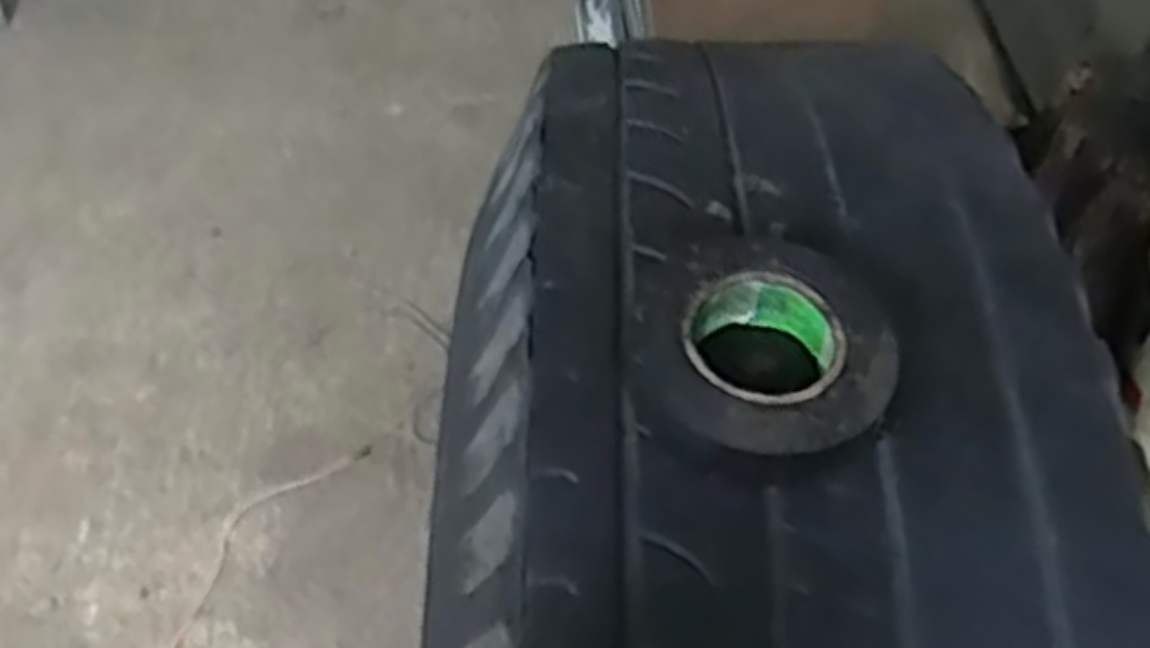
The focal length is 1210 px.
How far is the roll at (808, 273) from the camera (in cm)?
29.1
